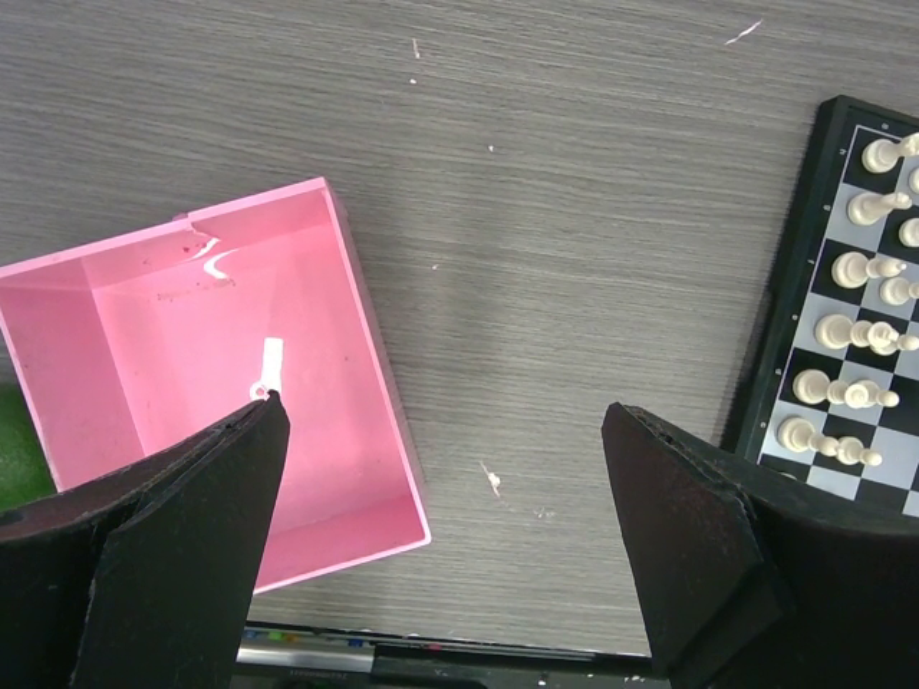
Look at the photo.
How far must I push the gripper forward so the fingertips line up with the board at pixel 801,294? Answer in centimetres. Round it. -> 14 centimetres
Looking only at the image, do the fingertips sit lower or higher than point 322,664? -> higher
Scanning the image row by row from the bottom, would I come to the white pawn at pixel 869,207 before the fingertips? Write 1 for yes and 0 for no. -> 0
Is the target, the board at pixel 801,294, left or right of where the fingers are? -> right
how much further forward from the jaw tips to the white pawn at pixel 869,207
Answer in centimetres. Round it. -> 16 centimetres
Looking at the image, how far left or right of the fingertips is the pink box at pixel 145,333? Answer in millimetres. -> left by 167 millimetres
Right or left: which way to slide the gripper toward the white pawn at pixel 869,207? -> right
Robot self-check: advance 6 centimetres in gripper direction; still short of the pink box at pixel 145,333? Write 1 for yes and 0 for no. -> 1
